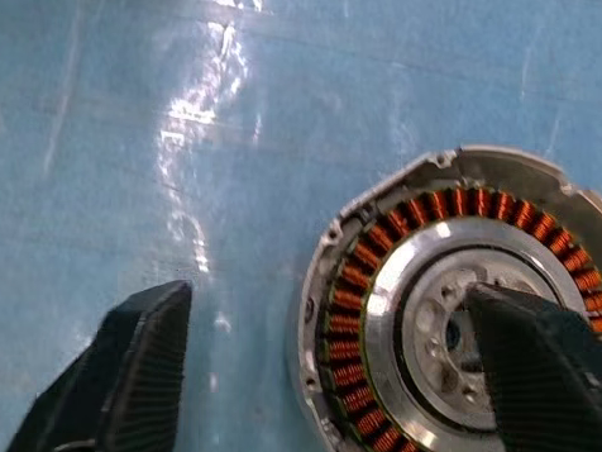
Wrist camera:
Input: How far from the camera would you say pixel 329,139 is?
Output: 15.8 cm
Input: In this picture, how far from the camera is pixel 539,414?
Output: 7.6 cm
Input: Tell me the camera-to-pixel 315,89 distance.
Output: 16.1 cm
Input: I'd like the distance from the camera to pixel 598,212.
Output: 12.8 cm
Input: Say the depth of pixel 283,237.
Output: 14.7 cm
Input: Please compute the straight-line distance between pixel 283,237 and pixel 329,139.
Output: 3.5 cm
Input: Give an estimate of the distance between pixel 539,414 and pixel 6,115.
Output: 14.9 cm
